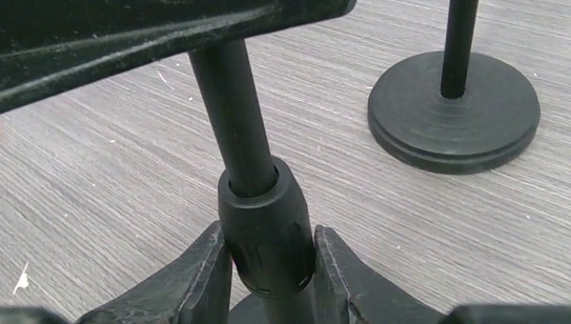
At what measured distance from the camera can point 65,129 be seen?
38.7 centimetres

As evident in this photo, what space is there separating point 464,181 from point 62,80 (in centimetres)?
26.3

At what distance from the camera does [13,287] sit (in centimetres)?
28.6

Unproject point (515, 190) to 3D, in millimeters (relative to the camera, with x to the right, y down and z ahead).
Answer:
(141, 18, 277)

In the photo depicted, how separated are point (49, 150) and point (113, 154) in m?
0.060

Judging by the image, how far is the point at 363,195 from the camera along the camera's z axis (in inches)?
11.53

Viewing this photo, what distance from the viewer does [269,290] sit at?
0.135 m

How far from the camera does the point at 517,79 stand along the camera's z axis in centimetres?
31.9

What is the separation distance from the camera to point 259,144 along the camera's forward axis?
0.105 meters

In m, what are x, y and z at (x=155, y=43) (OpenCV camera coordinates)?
(-0.020, -0.018, 0.071)

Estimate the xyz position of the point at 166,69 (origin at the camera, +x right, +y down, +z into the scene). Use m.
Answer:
(-0.110, -0.085, 0.424)

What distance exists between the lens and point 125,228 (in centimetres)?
30.5

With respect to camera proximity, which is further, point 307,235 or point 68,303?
point 68,303

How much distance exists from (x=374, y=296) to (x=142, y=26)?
63 millimetres

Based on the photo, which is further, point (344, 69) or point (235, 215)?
point (344, 69)

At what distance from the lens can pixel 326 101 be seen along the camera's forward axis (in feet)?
1.179

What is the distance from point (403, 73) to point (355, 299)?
28.1 centimetres

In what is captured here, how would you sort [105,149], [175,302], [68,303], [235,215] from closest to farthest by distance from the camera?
[175,302] < [235,215] < [68,303] < [105,149]

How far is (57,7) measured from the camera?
7.0 centimetres

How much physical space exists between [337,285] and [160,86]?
0.345 metres

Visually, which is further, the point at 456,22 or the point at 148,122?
the point at 148,122

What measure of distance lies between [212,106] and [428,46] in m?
0.331

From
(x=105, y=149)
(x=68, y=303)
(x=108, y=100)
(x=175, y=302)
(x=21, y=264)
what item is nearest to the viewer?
(x=175, y=302)
